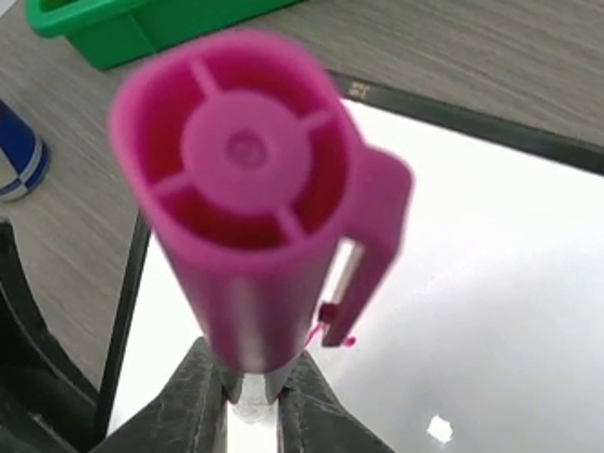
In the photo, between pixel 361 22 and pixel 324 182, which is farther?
pixel 361 22

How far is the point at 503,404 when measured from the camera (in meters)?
0.167

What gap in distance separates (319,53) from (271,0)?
4.6cm

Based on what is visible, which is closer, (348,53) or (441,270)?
(441,270)

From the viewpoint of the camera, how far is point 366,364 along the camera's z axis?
0.599 ft

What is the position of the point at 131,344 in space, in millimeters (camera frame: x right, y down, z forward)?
(-53, 37, 217)

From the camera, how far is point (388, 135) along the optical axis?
0.587 ft

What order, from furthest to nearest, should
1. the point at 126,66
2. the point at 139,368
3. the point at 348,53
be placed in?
1. the point at 126,66
2. the point at 348,53
3. the point at 139,368

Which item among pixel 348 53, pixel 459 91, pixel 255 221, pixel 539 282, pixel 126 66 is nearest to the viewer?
pixel 255 221

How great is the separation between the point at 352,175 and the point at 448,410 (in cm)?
13.7

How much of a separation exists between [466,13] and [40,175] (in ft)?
0.895

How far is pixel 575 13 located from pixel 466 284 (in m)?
0.281

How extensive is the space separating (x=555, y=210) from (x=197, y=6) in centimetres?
32.4

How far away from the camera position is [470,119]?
0.556 ft

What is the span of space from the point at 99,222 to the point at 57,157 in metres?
0.065

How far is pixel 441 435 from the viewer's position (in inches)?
6.86

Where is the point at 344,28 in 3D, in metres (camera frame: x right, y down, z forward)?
(0.025, -0.118, 0.435)

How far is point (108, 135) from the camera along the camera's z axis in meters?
0.448

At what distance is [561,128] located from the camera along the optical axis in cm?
36.7

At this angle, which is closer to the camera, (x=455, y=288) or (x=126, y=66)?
(x=455, y=288)

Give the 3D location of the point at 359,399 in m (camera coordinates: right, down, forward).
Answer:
(0.015, 0.045, 0.184)

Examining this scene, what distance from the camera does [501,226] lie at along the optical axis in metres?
0.166

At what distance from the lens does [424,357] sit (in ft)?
0.576
